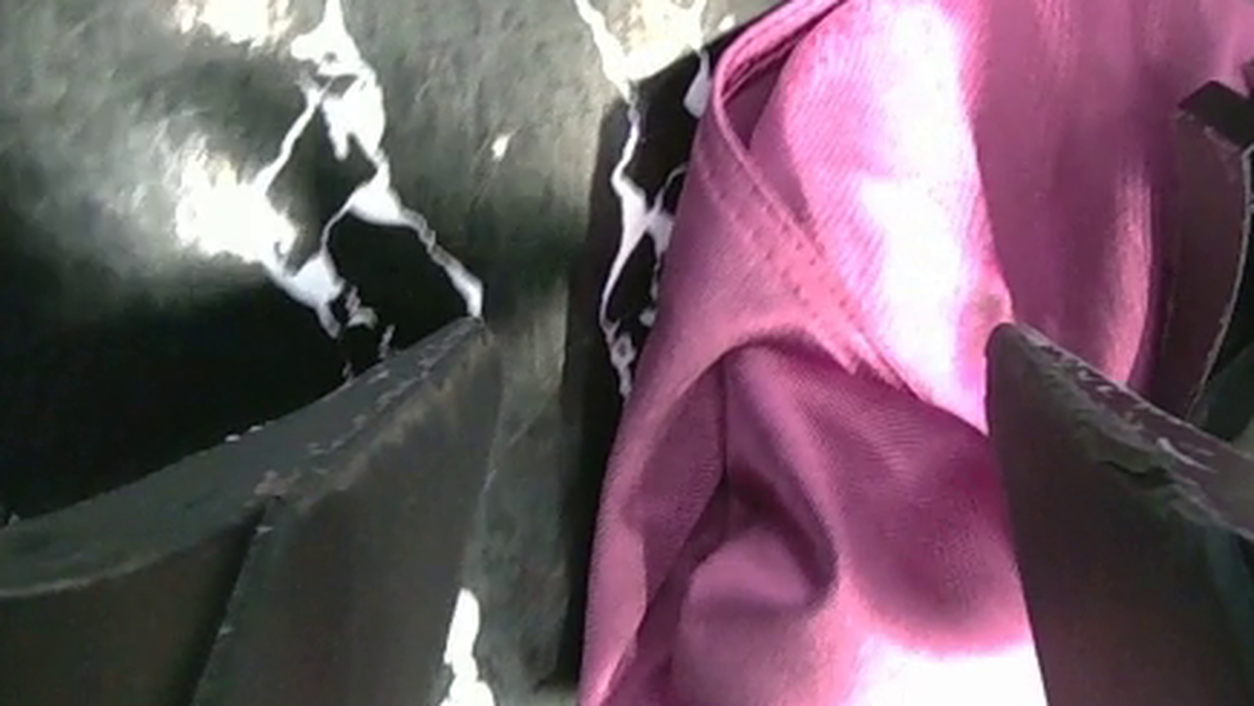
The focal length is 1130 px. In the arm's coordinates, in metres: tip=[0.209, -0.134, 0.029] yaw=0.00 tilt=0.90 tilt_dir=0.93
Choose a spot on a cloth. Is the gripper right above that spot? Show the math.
Cloth: at (929, 165)
Going straight down, the gripper lands at: (671, 324)
Gap right in the picture ≈ 0.053 m
Gap up in the picture ≈ 0.019 m
Picture right, in the arm's axes = (cos(yaw), sin(yaw)) = (cos(0.00), sin(0.00)) = (1.000, 0.000)
Picture up, in the arm's axes = (-sin(yaw), cos(yaw)) = (0.000, 1.000)
Move = gap right × picture right + gap up × picture up = 0.053 × (1.000, 0.000) + 0.019 × (0.000, 1.000) = (0.053, 0.019) m
New position = tip + move = (0.209, -0.134) + (0.053, 0.019) = (0.262, -0.115) m
Distance to move = √(0.053² + 0.019²) = 0.056 m
Lined up (within 0.02 m)? 0.056 ≥ 0.02, so no
